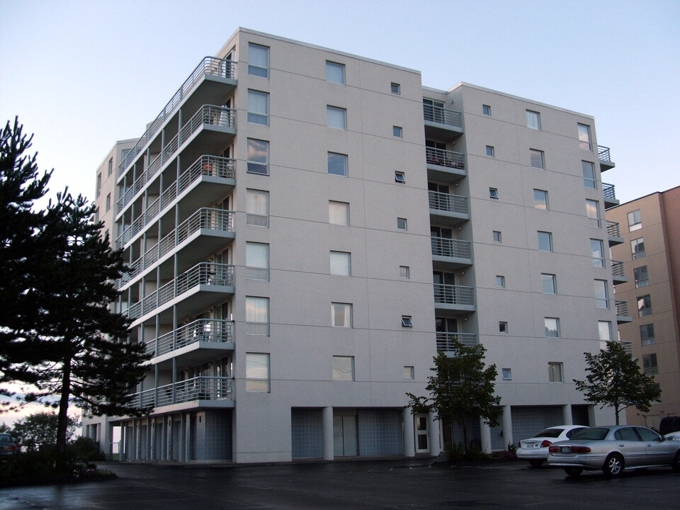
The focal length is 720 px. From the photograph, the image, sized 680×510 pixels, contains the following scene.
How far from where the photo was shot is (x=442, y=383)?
105 ft

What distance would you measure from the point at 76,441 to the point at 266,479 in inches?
1451

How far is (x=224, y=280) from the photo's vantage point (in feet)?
113

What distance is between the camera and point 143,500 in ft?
52.3

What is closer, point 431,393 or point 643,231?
point 431,393

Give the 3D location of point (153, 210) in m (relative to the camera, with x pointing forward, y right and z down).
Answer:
(44.19, -11.38, -2.70)

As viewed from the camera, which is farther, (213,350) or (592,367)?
(592,367)

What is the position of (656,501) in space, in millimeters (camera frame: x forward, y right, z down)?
(13508, 5895, 4588)

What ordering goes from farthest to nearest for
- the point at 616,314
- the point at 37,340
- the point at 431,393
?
the point at 616,314
the point at 431,393
the point at 37,340

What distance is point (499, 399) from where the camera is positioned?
31.4 m

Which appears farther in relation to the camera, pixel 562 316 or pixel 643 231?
pixel 643 231

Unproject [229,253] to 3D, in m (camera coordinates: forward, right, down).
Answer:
(35.69, -5.46, -0.09)

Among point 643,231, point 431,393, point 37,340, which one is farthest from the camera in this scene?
point 643,231

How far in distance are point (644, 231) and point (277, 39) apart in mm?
42408

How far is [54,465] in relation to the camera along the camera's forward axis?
958 inches

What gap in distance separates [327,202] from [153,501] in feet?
75.7

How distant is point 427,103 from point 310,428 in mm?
20478

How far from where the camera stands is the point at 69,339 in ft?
79.3

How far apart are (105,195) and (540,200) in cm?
3406

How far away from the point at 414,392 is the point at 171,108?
69.2 feet

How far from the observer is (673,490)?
15.4 metres

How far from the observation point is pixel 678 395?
58938 millimetres

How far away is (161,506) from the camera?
1448 centimetres
